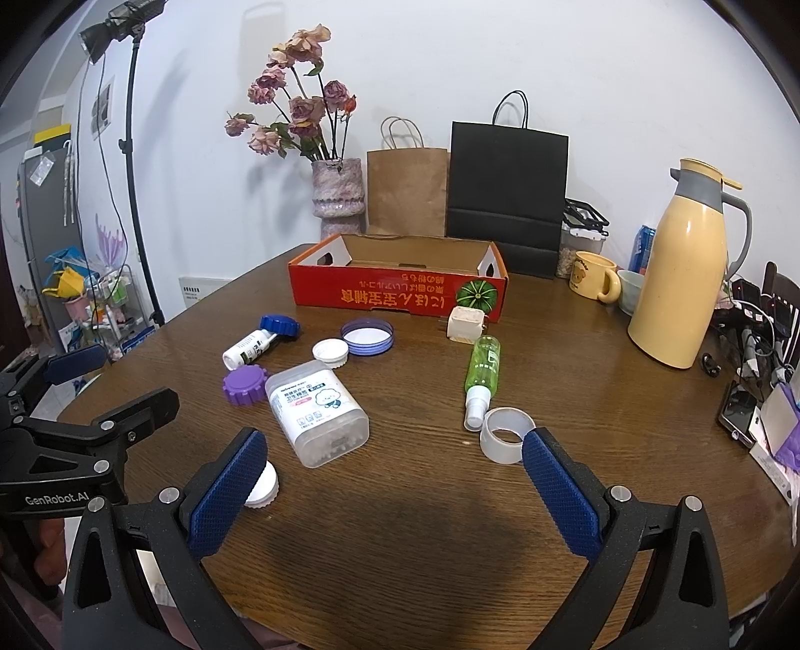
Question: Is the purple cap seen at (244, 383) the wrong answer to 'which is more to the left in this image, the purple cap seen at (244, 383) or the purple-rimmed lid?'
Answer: No.

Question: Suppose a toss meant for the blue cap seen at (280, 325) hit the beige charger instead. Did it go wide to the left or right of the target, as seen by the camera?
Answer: Right.

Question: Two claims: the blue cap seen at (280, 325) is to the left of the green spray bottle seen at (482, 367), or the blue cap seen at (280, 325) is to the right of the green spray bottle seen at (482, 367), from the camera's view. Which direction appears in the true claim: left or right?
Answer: Left.

